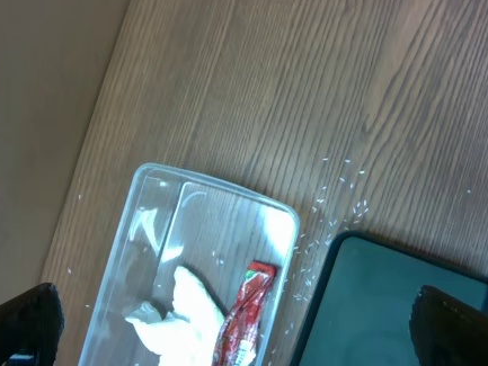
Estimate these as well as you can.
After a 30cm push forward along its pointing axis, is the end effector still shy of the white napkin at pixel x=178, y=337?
nope
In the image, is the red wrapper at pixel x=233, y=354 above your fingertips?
Nope.
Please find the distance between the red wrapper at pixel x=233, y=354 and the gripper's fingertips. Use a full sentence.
Measured from the fingertips, the red wrapper at pixel x=233, y=354 is 355mm away.
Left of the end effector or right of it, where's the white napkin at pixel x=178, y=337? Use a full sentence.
Horizontally, the white napkin at pixel x=178, y=337 is offset from the gripper to the left.
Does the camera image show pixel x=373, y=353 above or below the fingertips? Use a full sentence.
Pixel x=373, y=353 appears below the fingertips in the camera image.
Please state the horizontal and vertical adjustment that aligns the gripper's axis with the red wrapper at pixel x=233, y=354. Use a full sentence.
The in-plane displacement from the gripper axis to the red wrapper at pixel x=233, y=354 amounts to 2mm left and 284mm down.
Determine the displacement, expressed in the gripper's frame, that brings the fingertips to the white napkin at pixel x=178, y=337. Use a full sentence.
In the end effector's own frame, reaching the white napkin at pixel x=178, y=337 takes a move of 66mm left, 279mm down and 230mm forward.
